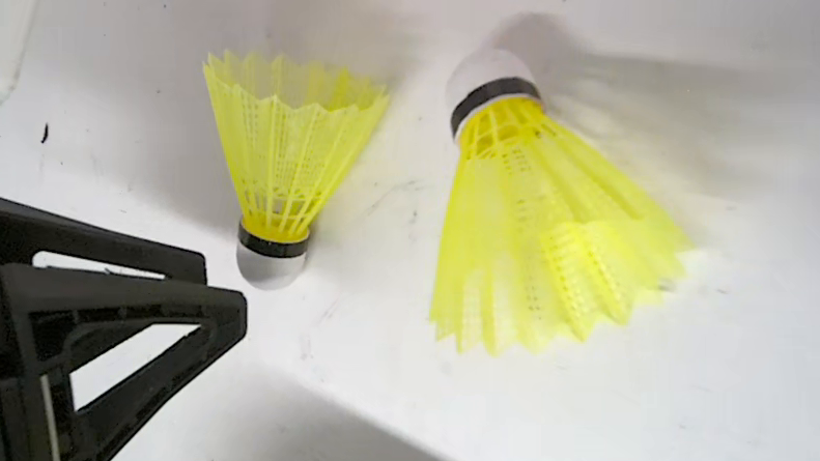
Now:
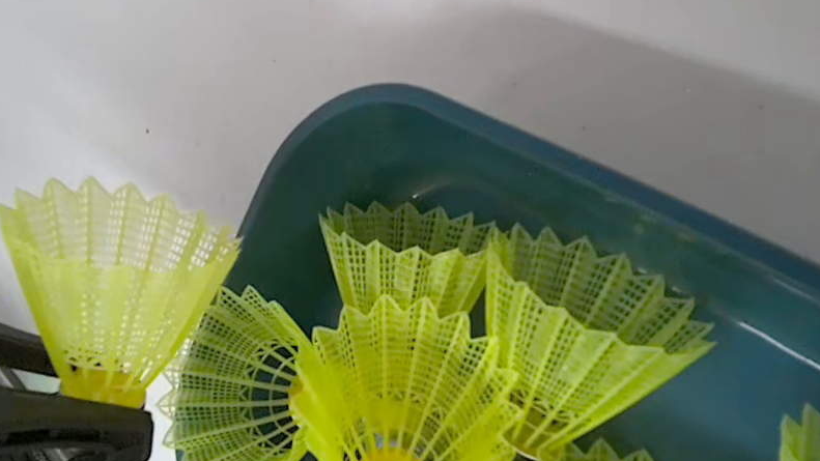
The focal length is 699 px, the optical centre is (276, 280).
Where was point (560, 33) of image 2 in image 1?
[346, 422]
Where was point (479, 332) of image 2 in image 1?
out of view
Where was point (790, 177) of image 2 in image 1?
out of view
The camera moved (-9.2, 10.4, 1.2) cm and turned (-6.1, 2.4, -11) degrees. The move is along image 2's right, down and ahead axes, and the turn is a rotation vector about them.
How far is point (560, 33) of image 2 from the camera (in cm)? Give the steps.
Match in image 1: (346, 422)
Lens distortion: small, but non-square pixels can throw off triangulation
Depth ~ 24.4 cm
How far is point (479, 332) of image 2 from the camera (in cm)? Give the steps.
Match in image 1: out of view, so can't triangulate
Depth ~ 22.0 cm
